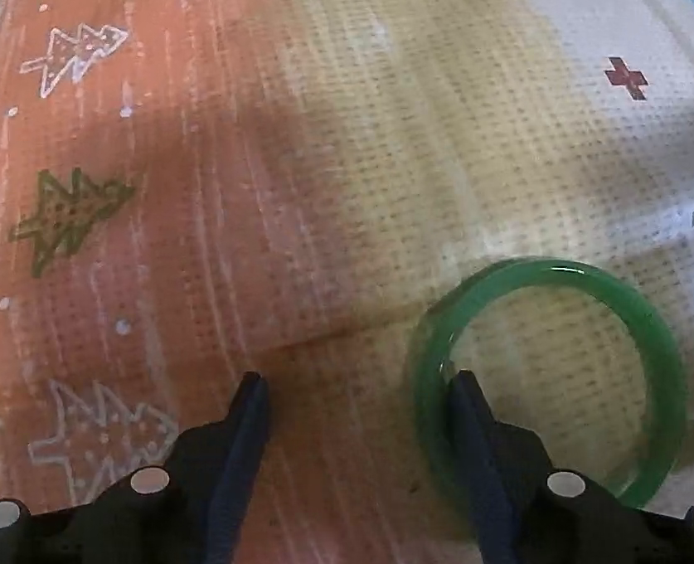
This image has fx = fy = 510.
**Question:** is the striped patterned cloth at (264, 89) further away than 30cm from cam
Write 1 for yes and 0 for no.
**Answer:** 0

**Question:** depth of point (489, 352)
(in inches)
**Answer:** Its depth is about 4.8in.

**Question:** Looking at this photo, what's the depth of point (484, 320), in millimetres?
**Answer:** That's 124mm.

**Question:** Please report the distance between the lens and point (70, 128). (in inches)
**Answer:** 5.5in, roughly.

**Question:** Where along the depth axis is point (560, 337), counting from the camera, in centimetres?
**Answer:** Its depth is about 12.3cm.

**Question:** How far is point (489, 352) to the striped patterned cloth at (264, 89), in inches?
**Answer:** 4.0in or so.

